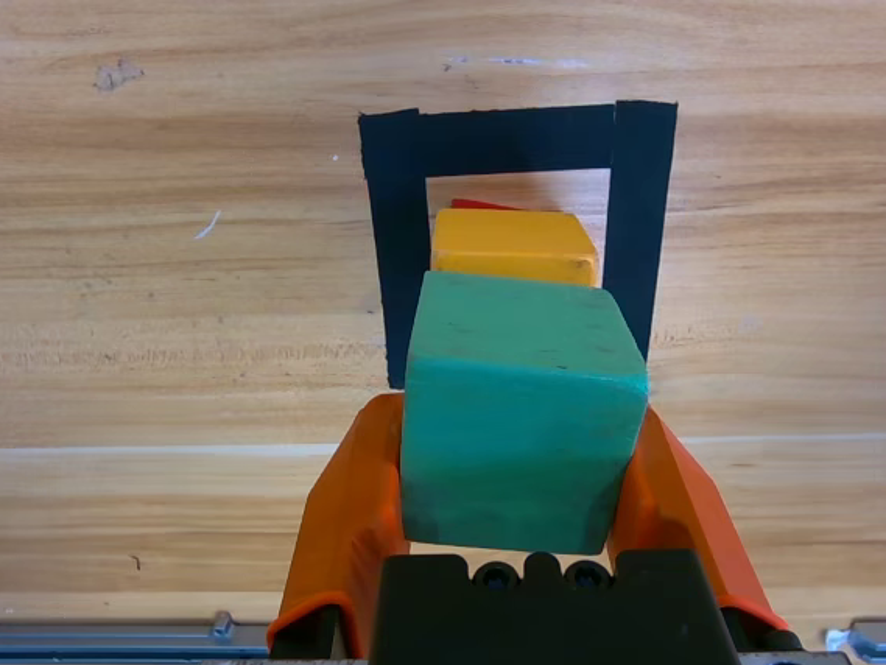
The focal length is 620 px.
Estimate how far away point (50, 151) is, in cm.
20.7
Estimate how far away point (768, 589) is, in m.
0.30
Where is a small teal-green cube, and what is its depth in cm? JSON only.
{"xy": [517, 410], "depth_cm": 10.6}
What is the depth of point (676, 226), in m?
0.21
